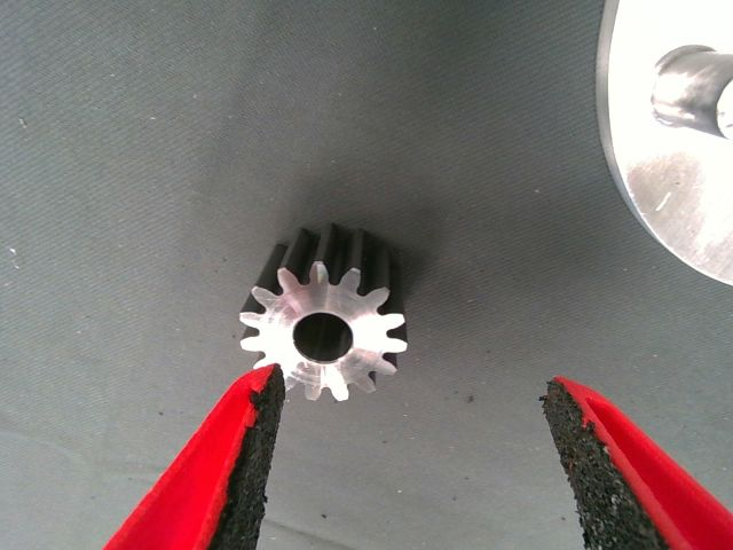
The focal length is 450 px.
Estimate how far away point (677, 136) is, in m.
0.10
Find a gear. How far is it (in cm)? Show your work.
Position in the image: (324, 348)
Opposite edges: (258, 278), (405, 348)
Size in the image = sqrt((405 - 258)**2 + (348 - 278)**2) = 163 px
Physical size ~ 3.9 cm
Distance from the camera = focal length * physical size / size in the image = 450 * 3.9 / 163 = 10.8 cm
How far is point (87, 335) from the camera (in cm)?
13.8
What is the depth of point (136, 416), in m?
0.15
